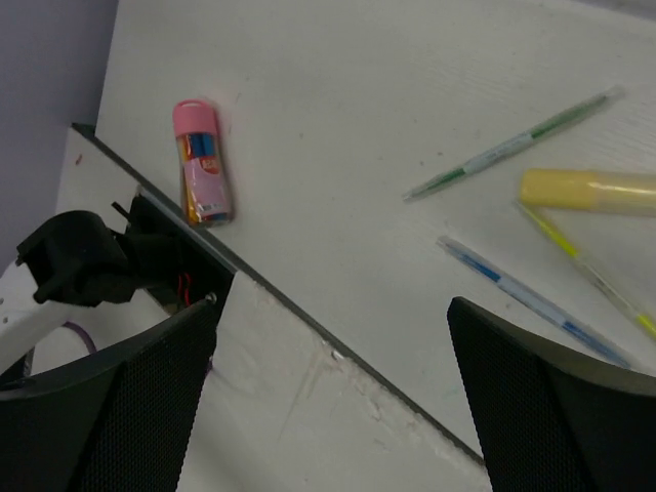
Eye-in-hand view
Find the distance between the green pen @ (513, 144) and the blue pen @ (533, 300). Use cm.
10.9
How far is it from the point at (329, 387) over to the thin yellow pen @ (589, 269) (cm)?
23.9
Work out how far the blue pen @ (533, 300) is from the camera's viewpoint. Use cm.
27.7
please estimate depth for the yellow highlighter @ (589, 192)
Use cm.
24.7
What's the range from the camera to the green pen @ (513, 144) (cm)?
27.4
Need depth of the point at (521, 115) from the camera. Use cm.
27.0
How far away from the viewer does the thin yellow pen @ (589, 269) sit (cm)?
25.6
